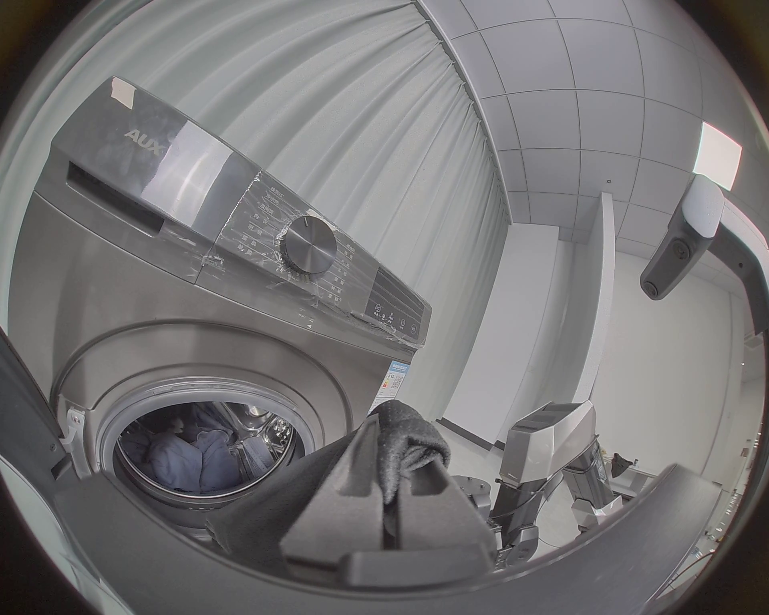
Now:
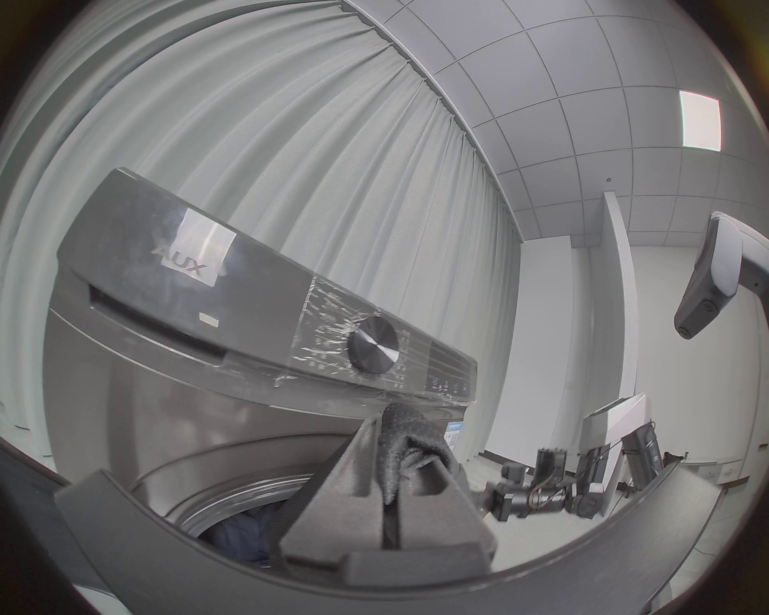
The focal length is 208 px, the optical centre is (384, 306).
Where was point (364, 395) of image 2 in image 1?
[295, 297]
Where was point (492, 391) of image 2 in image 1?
[456, 361]
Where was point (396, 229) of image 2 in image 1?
[380, 180]
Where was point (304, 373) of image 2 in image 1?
[231, 256]
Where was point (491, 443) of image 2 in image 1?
[449, 410]
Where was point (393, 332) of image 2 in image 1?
[332, 239]
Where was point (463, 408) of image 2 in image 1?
[410, 350]
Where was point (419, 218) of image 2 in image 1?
[406, 173]
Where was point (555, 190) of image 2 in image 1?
[553, 178]
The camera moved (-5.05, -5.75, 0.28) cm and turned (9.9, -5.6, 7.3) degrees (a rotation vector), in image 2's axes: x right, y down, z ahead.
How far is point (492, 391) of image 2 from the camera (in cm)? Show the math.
Match in image 1: (456, 361)
Lens distortion: too large to triangulate
Estimated depth ~ 185.3 cm
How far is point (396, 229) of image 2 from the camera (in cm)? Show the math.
Match in image 1: (380, 180)
Lens distortion: too large to triangulate
Estimated depth ~ 95.1 cm
